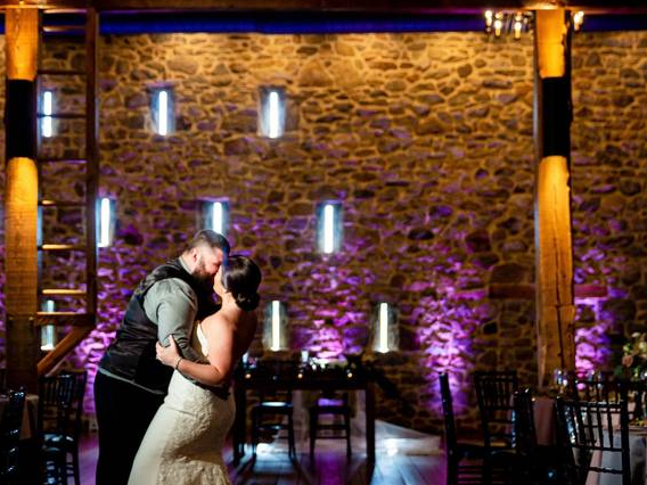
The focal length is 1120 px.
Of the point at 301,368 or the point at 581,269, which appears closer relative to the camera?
the point at 301,368

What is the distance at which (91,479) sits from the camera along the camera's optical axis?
359 inches

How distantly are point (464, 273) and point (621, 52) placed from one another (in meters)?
3.21

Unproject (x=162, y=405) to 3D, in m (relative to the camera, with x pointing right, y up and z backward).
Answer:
(-0.75, -0.76, -5.16)

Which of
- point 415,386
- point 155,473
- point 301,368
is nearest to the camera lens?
point 155,473

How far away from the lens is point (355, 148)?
43.5ft

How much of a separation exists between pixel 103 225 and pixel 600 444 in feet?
30.0

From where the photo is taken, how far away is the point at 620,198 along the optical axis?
13.3 meters

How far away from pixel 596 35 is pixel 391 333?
428 cm

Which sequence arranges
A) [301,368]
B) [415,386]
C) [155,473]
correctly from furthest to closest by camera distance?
[415,386] > [301,368] > [155,473]

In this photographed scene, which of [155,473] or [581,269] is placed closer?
[155,473]

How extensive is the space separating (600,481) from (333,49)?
8.94 meters

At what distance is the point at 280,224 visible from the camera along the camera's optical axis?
520 inches

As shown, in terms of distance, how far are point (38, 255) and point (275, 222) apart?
4.53 meters

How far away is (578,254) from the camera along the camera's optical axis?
13.3m

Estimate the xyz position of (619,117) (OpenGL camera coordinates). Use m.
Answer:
(3.49, 1.47, -13.35)

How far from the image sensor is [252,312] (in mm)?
5153

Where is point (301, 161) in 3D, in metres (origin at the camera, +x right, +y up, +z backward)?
(-0.26, 0.97, -13.24)

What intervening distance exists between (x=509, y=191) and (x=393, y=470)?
4533 mm

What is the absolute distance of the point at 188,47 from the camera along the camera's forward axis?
13.2 meters

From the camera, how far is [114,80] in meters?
13.2

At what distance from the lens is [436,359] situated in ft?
43.0
